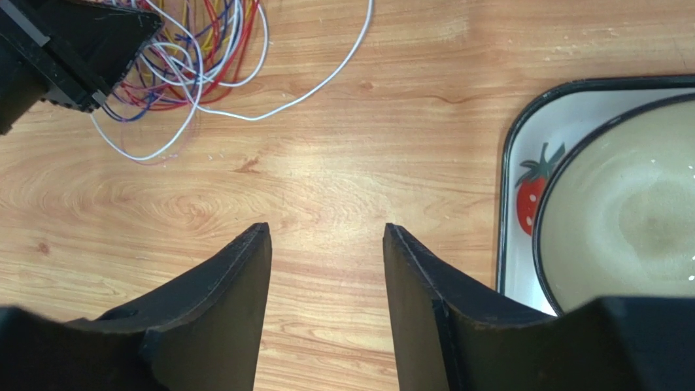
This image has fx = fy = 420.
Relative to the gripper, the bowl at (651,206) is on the right.
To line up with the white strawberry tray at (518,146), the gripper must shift right.
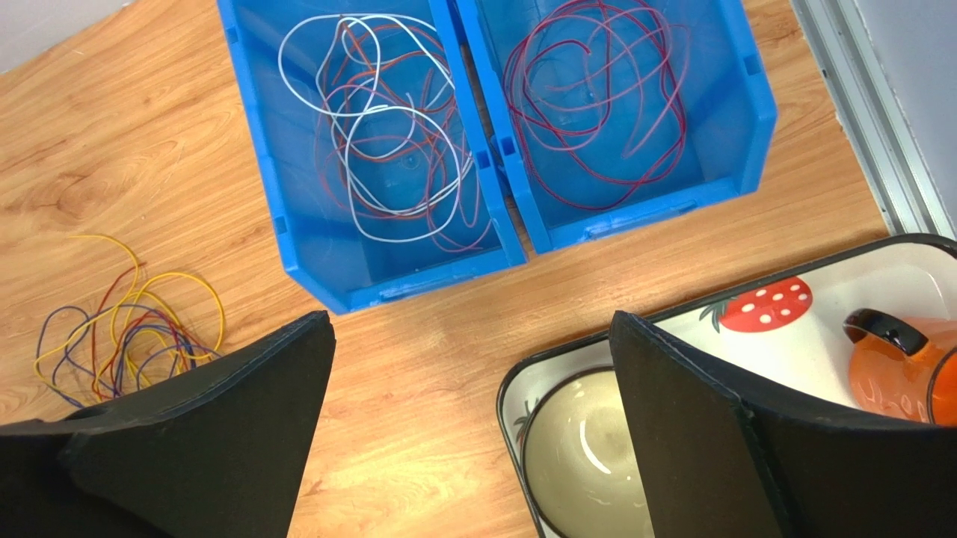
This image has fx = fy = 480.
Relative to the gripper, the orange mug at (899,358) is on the right.
